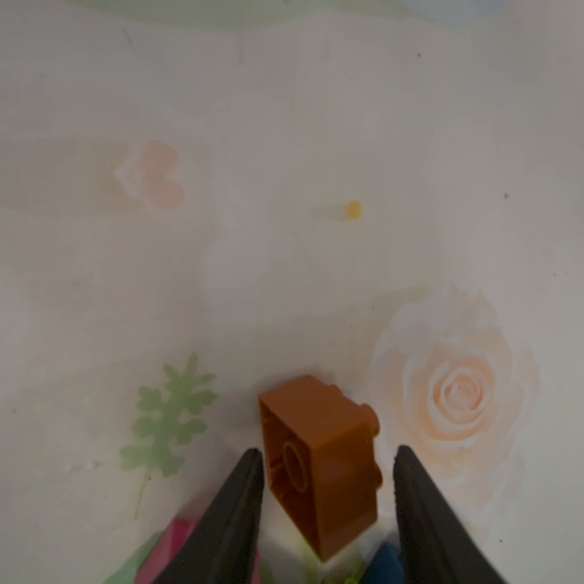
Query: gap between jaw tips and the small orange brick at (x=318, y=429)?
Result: About 19mm straight-line.
